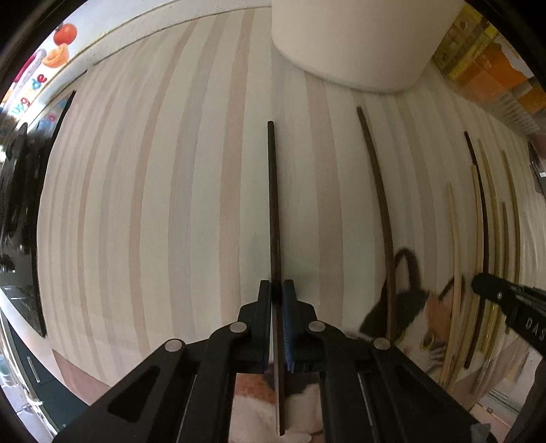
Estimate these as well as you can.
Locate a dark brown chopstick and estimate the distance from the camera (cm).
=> (x=274, y=204), 13.5 cm
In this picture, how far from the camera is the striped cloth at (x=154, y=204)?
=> That's 14.3 cm.
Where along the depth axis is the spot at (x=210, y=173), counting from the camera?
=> I'd estimate 14.1 cm.
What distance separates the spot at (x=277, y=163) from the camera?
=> Close to 13.7 cm.
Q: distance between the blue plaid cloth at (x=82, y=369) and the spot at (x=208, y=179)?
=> This image doesn't seem to have a blue plaid cloth in it.
